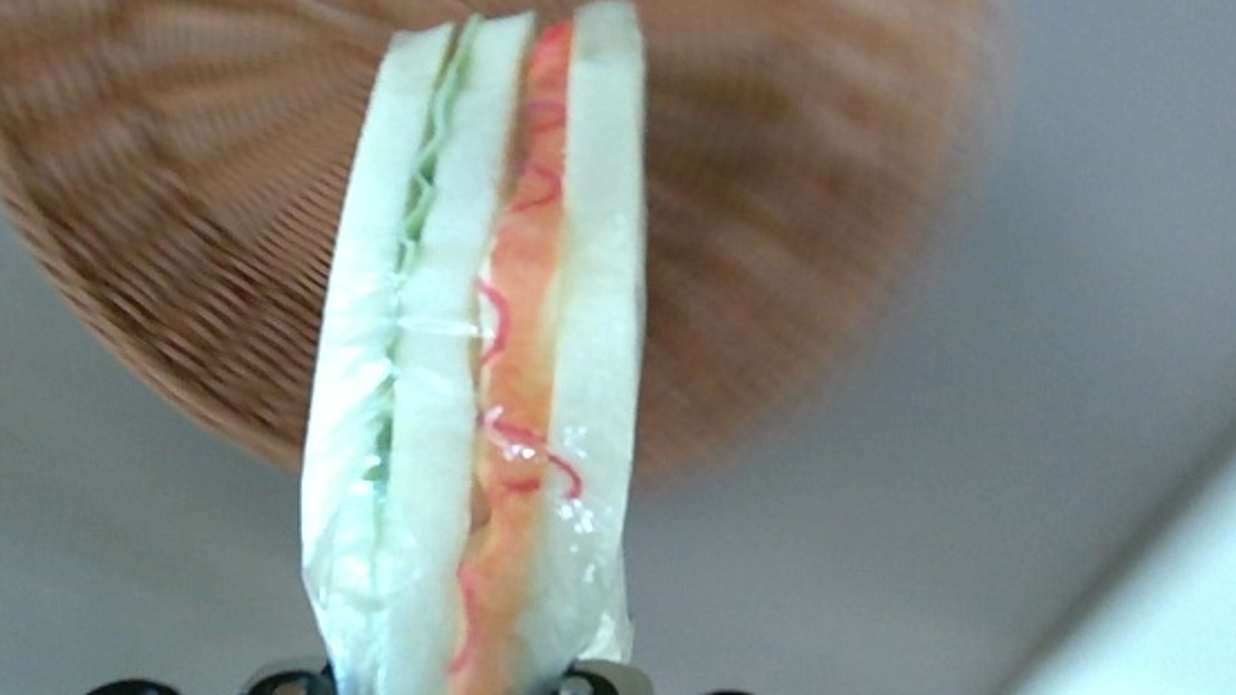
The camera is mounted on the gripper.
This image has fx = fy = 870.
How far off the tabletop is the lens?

11.3 inches

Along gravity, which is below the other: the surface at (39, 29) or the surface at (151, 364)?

the surface at (39, 29)

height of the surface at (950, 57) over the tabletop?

1.5 inches

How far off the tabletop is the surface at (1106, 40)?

0.0 inches

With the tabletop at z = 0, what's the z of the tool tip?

6.5 inches

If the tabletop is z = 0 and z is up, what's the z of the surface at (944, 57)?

1.5 inches

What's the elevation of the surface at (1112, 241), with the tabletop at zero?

0.0 inches

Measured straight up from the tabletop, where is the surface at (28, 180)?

1.8 inches

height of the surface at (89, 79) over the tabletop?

0.8 inches

